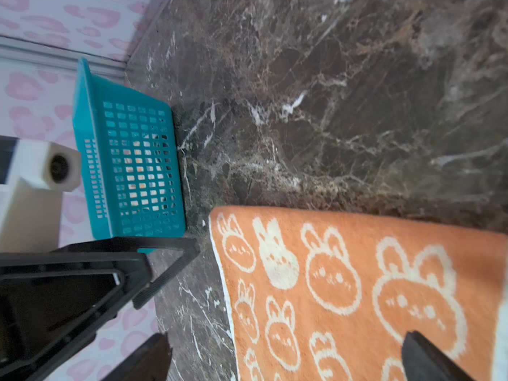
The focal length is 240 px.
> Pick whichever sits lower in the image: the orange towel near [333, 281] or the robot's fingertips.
In the image, the robot's fingertips appear lower than the orange towel near [333, 281].
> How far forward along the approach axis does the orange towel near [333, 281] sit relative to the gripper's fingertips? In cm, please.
About 7.4 cm along the axis.
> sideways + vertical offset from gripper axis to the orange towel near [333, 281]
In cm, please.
The sideways and vertical offset from the gripper's axis to the orange towel near [333, 281] is 3.7 cm right and 3.8 cm down.
